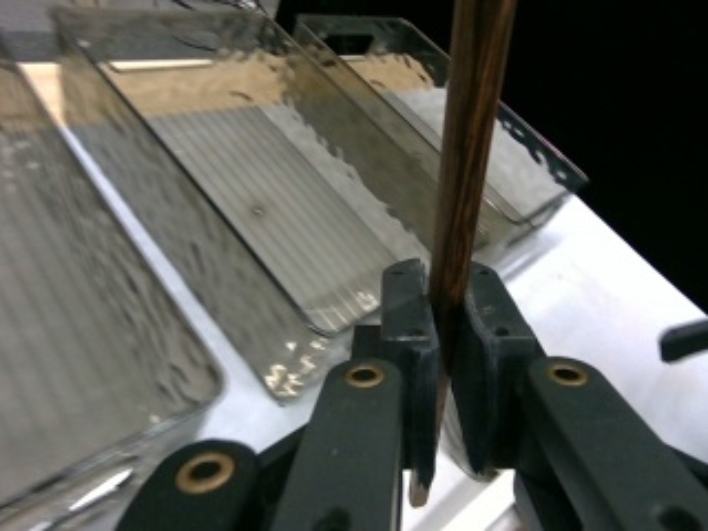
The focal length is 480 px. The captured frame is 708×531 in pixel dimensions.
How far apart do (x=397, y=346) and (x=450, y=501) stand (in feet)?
0.758

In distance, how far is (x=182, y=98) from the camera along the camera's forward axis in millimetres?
392

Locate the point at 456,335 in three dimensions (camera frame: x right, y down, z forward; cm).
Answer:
(2.0, 1.3, 9.1)

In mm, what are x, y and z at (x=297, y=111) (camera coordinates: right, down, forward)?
(-46, -130, 411)

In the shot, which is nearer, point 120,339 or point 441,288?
point 441,288

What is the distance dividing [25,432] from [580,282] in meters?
0.435

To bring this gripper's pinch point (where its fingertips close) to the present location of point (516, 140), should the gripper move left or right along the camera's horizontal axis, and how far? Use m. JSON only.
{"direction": "right", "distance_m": 0.142}

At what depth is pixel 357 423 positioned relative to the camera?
6.0 centimetres

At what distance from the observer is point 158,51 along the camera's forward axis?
354mm

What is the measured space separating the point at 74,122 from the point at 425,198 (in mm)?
237

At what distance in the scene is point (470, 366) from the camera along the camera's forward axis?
0.269 ft

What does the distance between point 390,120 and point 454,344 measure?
12.09 inches

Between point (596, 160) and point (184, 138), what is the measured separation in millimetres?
825

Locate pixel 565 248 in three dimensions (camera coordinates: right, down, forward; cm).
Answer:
(21.9, -1.7, 47.8)

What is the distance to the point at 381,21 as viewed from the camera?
48.0 centimetres

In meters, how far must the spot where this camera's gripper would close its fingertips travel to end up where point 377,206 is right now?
0.264

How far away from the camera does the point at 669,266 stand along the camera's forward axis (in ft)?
2.936

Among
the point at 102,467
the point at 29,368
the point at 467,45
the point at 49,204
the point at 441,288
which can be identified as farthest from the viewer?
the point at 49,204

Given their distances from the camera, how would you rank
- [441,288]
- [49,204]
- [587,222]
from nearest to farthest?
[441,288] → [49,204] → [587,222]

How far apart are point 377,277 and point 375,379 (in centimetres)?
28.4

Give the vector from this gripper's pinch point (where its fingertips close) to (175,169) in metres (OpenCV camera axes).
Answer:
(-0.111, -0.056, 0.142)

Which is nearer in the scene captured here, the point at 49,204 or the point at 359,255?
the point at 49,204

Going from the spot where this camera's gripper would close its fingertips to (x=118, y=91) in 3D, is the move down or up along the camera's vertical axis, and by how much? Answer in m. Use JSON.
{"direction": "up", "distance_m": 0.100}

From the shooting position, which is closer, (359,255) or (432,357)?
(432,357)

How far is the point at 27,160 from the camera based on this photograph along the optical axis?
0.292m

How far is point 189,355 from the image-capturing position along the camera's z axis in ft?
0.665

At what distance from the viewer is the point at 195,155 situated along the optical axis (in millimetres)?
365
